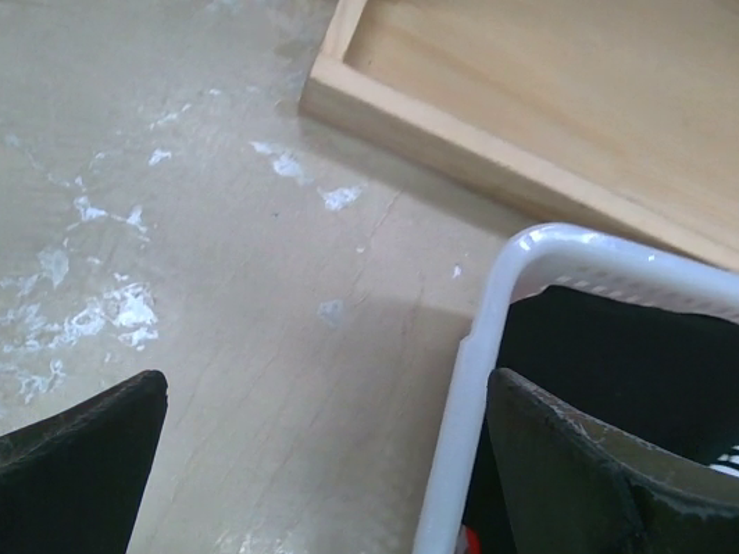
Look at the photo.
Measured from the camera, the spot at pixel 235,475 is 11.8 inches away.
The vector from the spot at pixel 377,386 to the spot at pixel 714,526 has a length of 10.7 inches.
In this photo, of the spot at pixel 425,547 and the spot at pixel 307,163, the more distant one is the spot at pixel 307,163.
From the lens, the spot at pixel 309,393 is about 12.4 inches away.
